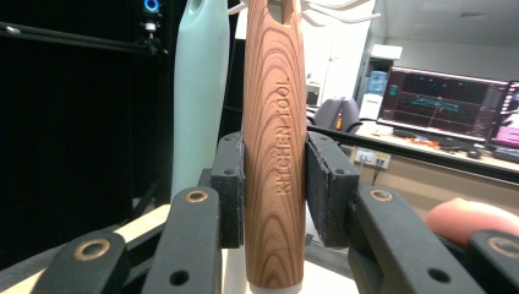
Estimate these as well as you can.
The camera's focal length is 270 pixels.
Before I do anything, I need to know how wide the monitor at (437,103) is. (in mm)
Edge to edge, the monitor at (437,103) spans 341 mm.
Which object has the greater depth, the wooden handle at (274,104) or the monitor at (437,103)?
Depth comparison of the wooden handle at (274,104) and the monitor at (437,103): the farther is the monitor.
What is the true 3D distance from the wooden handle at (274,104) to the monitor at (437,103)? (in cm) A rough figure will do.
A straight line from the wooden handle at (274,104) to the monitor at (437,103) would be 180 cm long.
